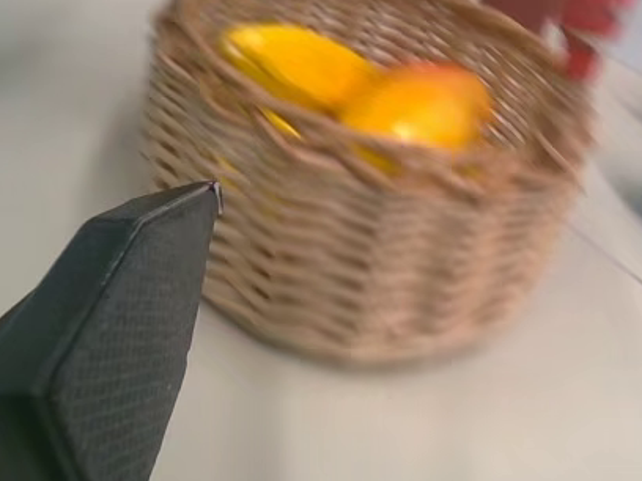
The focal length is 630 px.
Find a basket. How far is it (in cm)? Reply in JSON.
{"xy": [364, 250], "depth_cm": 20.3}
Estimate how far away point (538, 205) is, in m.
0.217
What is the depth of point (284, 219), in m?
0.199
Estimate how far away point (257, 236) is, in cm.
21.0
